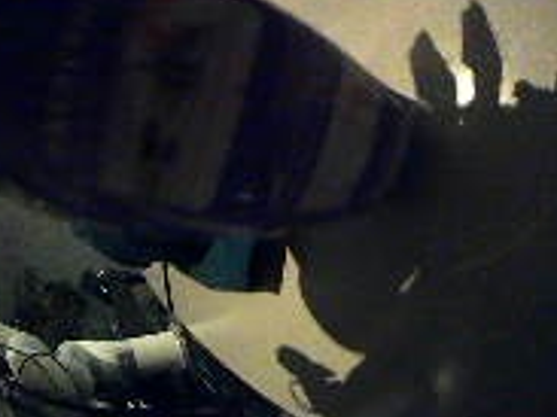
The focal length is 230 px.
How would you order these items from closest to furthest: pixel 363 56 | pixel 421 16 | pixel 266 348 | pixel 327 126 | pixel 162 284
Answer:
pixel 327 126, pixel 421 16, pixel 363 56, pixel 266 348, pixel 162 284

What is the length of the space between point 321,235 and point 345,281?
0.03 metres

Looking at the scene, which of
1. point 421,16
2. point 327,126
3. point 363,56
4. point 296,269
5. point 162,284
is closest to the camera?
point 327,126

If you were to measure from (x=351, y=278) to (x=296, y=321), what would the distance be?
0.06m

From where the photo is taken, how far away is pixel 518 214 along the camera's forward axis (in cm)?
5.3

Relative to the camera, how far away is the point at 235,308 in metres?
0.20

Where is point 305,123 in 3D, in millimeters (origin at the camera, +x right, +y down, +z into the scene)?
(4, -12, 31)

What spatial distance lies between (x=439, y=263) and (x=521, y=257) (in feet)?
0.11

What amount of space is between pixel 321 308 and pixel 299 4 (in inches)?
8.30

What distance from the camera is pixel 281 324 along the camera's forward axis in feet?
0.51

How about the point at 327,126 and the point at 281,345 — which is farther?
the point at 281,345

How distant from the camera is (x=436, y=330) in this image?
7.8cm

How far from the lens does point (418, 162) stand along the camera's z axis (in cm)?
8.1

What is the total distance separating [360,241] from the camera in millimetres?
106

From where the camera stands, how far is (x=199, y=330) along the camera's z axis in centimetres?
28.2

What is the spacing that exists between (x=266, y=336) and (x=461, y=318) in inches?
5.46

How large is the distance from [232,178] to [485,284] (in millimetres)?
94

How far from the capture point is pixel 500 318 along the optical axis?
5.8 cm

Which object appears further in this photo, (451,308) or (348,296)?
(348,296)

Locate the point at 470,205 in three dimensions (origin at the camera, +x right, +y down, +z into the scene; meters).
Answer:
(0.070, 0.002, 0.067)

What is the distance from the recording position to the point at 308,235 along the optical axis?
5.17 inches

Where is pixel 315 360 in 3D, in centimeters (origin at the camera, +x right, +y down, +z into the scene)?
(1.9, 9.8, 13.3)

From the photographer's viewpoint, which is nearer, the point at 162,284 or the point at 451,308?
the point at 451,308
